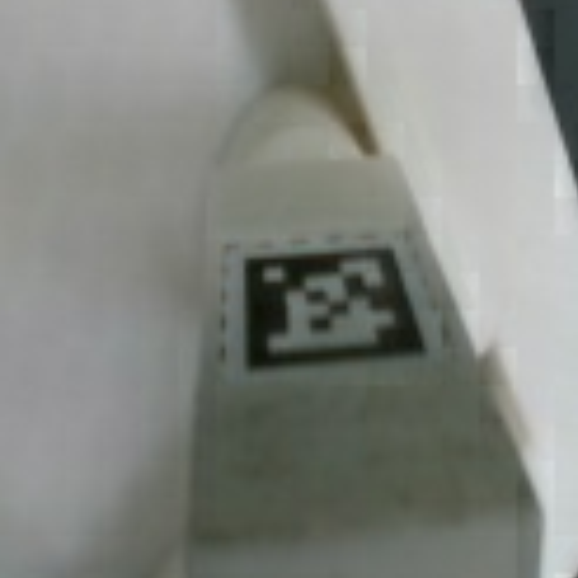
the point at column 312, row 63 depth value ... 147 millimetres
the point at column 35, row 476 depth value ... 158 millimetres
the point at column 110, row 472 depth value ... 159 millimetres
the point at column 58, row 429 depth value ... 157 millimetres
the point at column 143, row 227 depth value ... 150 millimetres
